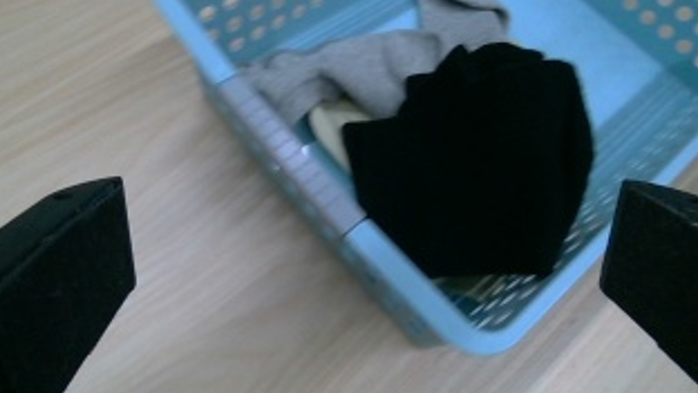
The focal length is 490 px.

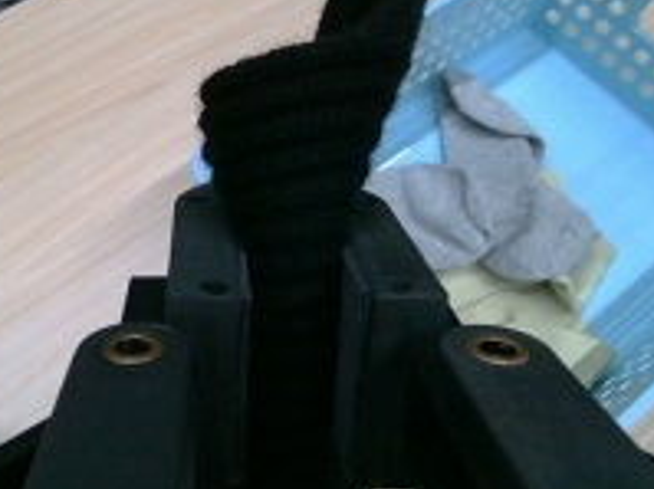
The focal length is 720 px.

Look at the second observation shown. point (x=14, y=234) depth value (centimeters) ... 39
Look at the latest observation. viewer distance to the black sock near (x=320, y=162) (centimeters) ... 9
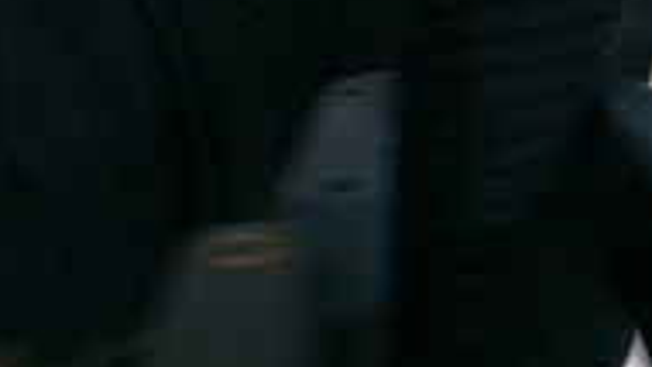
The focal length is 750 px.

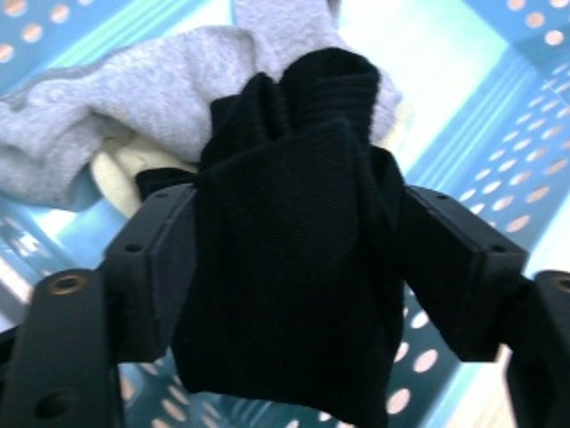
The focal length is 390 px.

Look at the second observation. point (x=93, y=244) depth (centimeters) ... 39
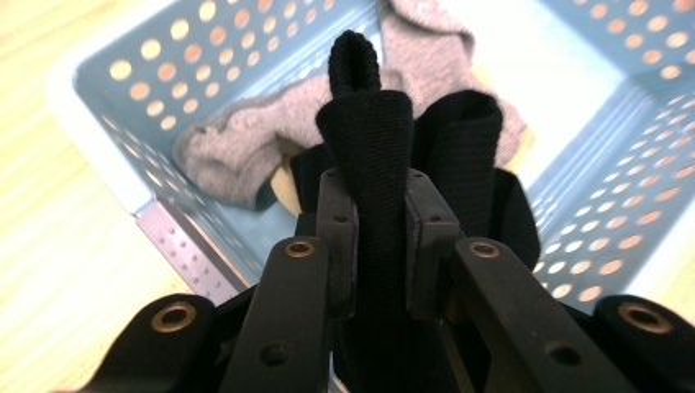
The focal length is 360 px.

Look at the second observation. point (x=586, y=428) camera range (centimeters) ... 7
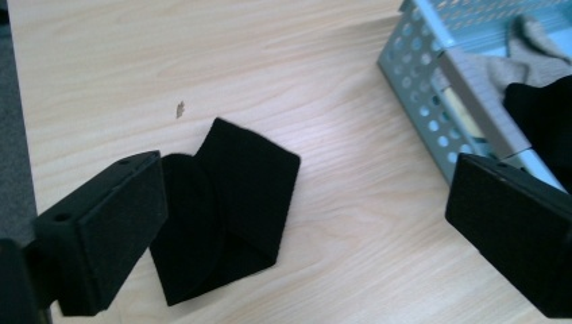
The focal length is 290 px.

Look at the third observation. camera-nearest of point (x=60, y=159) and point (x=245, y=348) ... point (x=245, y=348)
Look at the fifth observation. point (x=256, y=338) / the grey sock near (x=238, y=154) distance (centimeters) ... 15
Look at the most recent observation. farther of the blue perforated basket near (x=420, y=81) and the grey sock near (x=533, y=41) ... grey sock
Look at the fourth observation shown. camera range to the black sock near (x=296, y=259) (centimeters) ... 11
